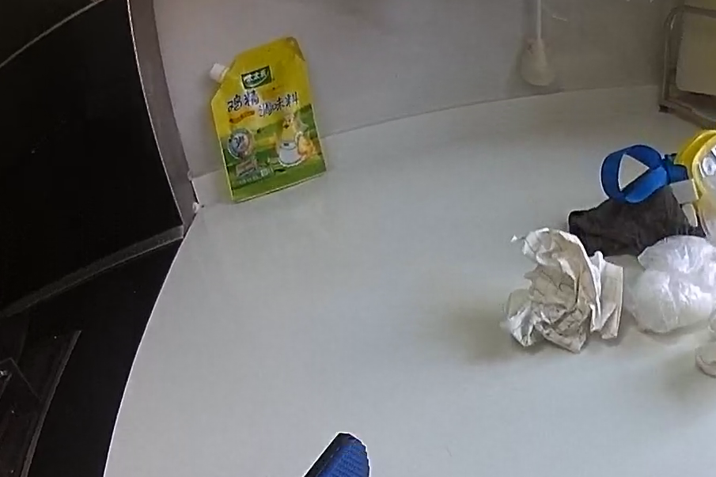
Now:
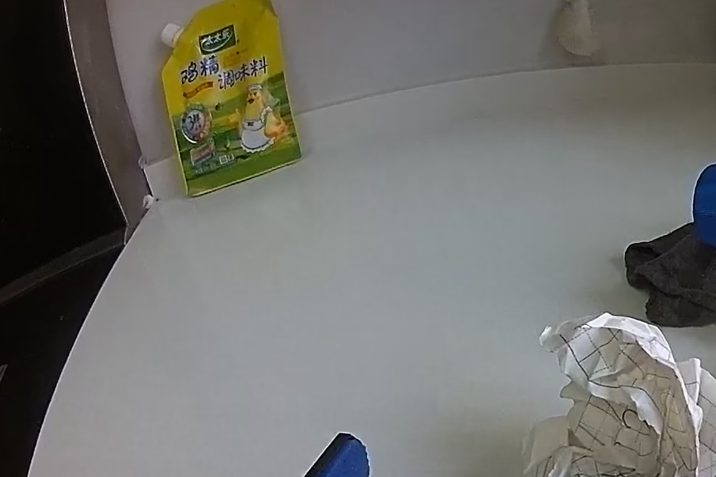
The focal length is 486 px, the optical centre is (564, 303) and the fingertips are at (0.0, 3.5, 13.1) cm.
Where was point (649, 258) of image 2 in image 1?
[582, 215]
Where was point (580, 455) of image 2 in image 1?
[535, 302]
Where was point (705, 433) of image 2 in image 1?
[606, 290]
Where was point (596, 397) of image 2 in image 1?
[541, 265]
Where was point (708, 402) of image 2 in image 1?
[607, 276]
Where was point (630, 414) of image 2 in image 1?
[560, 278]
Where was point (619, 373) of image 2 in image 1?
[552, 251]
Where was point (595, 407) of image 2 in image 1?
[542, 277]
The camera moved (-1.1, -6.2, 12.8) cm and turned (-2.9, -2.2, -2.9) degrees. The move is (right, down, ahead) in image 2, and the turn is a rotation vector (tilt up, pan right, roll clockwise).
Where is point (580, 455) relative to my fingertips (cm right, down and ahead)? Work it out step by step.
In image 1: (535, 302)
Lens distortion: small
With the camera's turn undone = (535, 302) rotated by (2.9, 2.2, 2.9) degrees = (554, 276)
Shift in y = 276 - 455 = -179 px
Pixels from centre = 276 - 303 = -27 px
Depth = (focal length * move down - pixels from centre * move ahead) / shift = (486 * (-6.2) - (-27) * 12.8) / (-179) = (-3013.2 - (-345.6)) / (-179) = -2667.6 / (-179) = 14.9 cm
Right of the camera = (x - centre x) * depth / focal length = (580 - 564) * 14.9 / 486 = 0.5 cm
Down from the camera = (y - centre y) * depth / focal length = (455 - 303) * 14.9 / 486 = 4.7 cm
Offset = (right, down, depth) - fingertips = (0.5, 4.7, 14.9) - (0.0, 3.5, 13.1) = (0.5, 1.2, 1.8) cm
Between the fingers? maybe
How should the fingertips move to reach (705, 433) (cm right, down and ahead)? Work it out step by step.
In image 1: (606, 290)
Lens distortion: small
With the camera's turn undone = (606, 290) rotated by (2.9, 2.2, 2.9) degrees = (626, 268)
Shift in y = 268 - 433 = -165 px
Pixels from centre = 268 - 303 = -35 px
Depth = (focal length * move down - pixels from centre * move ahead) / shift = (486 * (-6.2) - (-35) * 12.8) / (-165) = (-3013.2 - (-448)) / (-165) = -2565.2 / (-165) = 15.5 cm
Right of the camera ≈ 4.8 cm
Down from the camera ≈ 4.4 cm
Offset = (right, down, depth) - fingertips = (4.8, 4.4, 15.5) - (0.0, 3.5, 13.1) = (4.8, 0.9, 2.4) cm
Between the fingers? no
